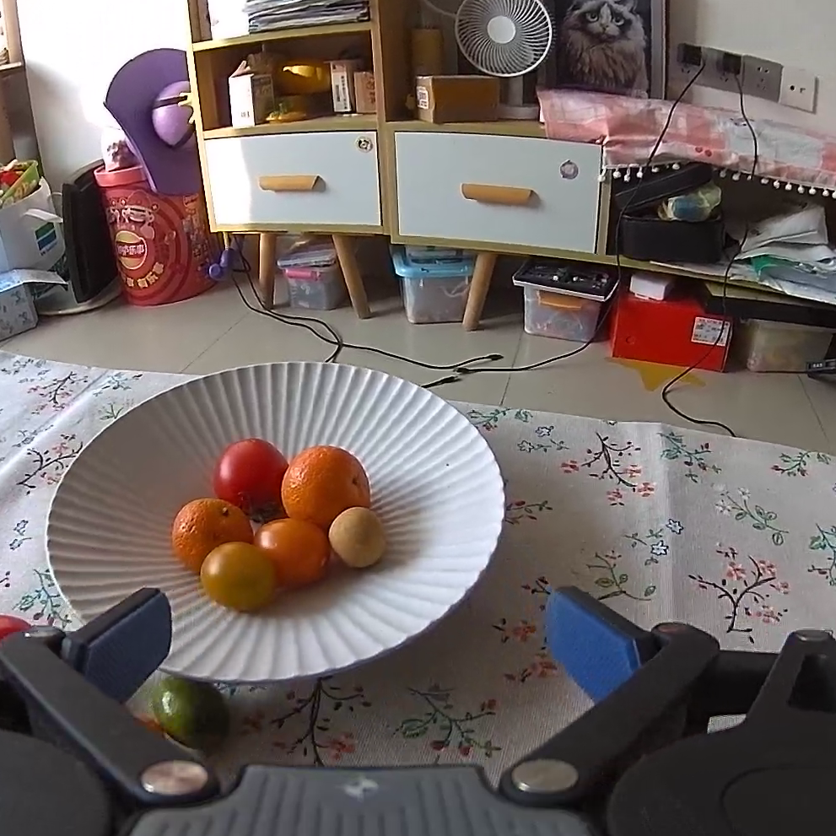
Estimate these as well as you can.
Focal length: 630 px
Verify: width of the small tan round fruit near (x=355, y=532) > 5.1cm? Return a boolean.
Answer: false
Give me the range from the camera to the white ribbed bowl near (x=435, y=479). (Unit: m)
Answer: about 0.298m
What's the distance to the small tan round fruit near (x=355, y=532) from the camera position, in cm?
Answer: about 26.2cm
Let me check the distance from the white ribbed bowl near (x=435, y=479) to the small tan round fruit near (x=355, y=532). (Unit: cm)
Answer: about 5.7cm
